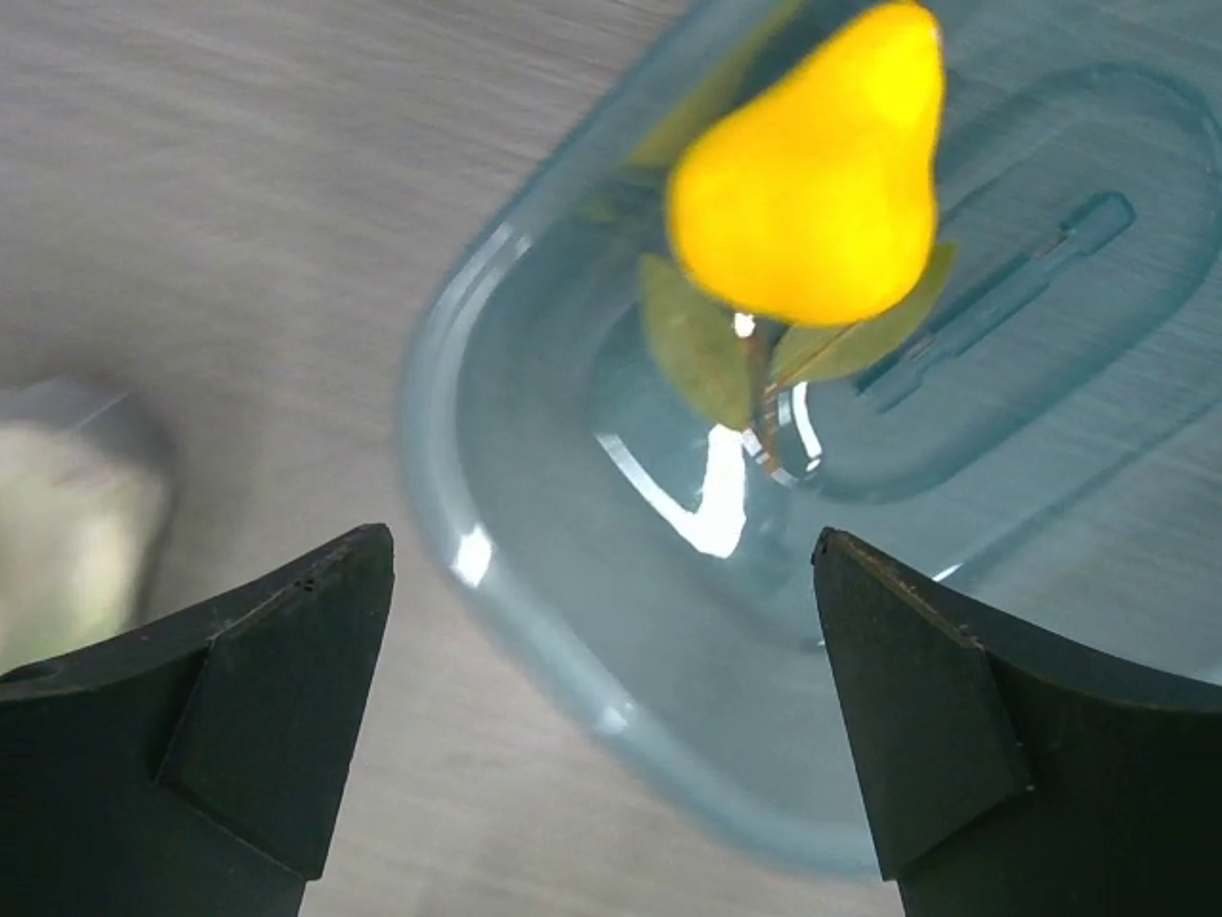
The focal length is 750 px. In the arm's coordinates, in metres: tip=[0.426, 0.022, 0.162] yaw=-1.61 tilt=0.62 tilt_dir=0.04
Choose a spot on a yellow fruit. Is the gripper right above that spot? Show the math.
Yellow fruit: at (799, 205)
Spot straight below the gripper: (629, 406)
Error right in the picture ≈ 0.049 m
Error up in the picture ≈ 0.071 m
Picture right, in the arm's axes = (cos(yaw), sin(yaw)) = (cos(-1.61), sin(-1.61)) = (-0.039, -0.999)
Picture up, in the arm's axes = (-sin(yaw), cos(yaw)) = (0.999, -0.039)
Move = error right × picture right + error up × picture up = 0.049 × (-0.039, -0.999) + 0.071 × (0.999, -0.039) = (0.069, -0.052) m
New position = tip + move = (0.426, 0.022) + (0.069, -0.052) = (0.495, -0.030) m
Length of the move = √(0.069² + (-0.052)²) = 0.086 m
Lined up (within 0.02 m)? 0.086 ≥ 0.02, so no
